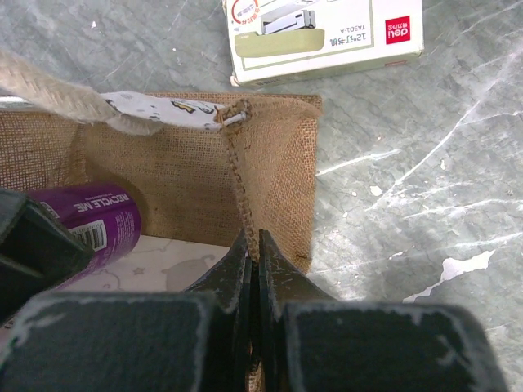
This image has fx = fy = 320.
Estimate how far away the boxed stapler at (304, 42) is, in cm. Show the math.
True size ≈ 11.1 cm
Endpoints: (230, 42), (422, 42)
Size in pixels = 422 - 230 = 192 px
Distance = focal length * true size / size in pixels = 320 * 11.1 / 192 = 18.5 cm
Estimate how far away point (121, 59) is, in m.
0.267
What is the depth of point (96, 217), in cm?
20.9
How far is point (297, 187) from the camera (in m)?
0.233
